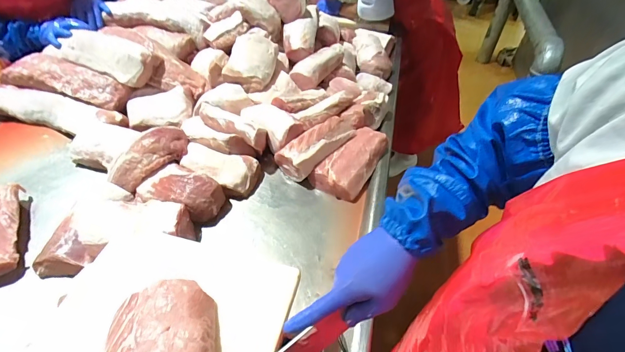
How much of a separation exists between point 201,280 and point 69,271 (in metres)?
0.241

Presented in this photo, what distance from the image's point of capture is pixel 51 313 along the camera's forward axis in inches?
20.57

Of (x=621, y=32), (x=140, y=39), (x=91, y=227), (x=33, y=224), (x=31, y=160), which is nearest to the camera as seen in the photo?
(x=91, y=227)

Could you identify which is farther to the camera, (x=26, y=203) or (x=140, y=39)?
(x=140, y=39)

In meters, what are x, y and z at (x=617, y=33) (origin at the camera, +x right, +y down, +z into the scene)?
(1.235, -0.576, 1.319)

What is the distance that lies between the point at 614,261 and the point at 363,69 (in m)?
0.995

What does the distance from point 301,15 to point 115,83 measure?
0.606 m

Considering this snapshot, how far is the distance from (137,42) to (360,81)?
2.194 ft

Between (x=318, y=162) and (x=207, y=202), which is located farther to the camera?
(x=318, y=162)

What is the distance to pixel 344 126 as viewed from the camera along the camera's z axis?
83.4 cm

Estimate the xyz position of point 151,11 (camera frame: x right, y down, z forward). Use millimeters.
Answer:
(-585, -597, 1183)

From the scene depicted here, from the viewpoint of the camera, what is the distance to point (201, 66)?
982 millimetres

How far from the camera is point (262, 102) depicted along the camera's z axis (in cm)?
90.2

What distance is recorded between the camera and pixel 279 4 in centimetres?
104.0

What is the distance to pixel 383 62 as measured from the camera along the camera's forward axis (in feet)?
3.537

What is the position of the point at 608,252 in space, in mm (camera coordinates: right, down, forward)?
(156, 40, 171)

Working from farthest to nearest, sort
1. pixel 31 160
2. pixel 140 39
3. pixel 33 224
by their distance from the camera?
pixel 140 39, pixel 31 160, pixel 33 224

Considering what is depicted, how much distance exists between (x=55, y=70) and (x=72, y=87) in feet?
0.269

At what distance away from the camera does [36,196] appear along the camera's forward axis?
749 millimetres

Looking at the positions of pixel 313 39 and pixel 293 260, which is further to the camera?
pixel 313 39

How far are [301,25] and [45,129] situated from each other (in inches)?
31.21

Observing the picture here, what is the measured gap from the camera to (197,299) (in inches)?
16.19

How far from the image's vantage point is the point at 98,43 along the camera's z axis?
0.929 metres
